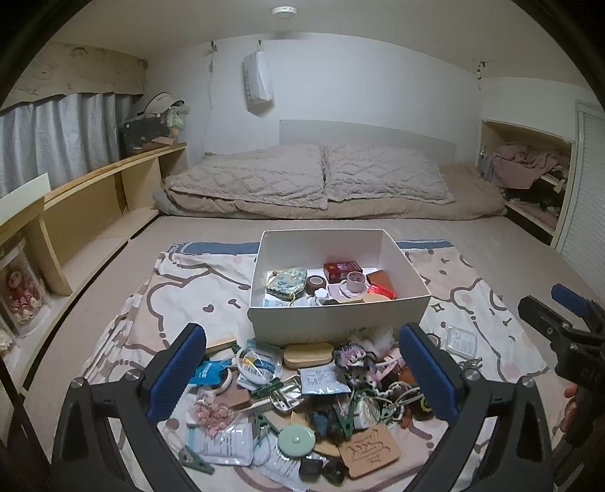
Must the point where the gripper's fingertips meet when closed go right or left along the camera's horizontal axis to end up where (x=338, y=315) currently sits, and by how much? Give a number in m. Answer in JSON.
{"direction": "right", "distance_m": 0.058}

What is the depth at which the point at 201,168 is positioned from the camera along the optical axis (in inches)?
37.50

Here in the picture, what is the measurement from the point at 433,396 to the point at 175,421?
13.63 inches

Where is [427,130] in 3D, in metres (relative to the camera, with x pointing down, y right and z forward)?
(-0.800, 0.791, 1.121)

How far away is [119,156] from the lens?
861mm

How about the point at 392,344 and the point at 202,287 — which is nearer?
the point at 392,344

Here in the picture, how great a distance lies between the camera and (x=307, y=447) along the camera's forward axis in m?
0.221

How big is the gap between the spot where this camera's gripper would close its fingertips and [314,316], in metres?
0.221

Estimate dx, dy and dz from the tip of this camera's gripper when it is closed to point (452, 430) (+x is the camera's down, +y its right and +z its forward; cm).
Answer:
(1.3, 4.3, -9.0)

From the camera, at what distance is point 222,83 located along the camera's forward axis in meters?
0.954

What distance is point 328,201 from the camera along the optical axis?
0.950 metres

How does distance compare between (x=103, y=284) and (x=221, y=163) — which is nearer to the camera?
(x=103, y=284)

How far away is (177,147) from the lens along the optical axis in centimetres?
102.1

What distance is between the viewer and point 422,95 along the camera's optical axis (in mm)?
999

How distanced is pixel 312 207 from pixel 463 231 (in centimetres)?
69.2

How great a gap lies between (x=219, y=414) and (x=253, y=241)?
0.588 metres

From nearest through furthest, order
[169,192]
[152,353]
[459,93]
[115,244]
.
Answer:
[152,353]
[115,244]
[169,192]
[459,93]

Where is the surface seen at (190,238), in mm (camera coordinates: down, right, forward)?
(-75, -393, 765)

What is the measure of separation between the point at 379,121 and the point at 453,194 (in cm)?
58.2

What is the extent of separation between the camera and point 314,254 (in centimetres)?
58.4

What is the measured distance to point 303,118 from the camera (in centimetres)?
110.1

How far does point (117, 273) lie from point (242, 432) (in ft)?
1.964

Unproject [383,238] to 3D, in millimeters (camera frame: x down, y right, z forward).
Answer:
(-51, 209, 557)

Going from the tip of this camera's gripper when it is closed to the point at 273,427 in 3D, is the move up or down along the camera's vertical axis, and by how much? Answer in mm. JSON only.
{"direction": "down", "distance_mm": 191}

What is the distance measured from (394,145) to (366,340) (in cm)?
123.1

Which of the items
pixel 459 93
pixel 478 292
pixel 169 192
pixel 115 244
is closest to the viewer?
pixel 478 292

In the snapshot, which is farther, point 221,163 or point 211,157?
point 211,157
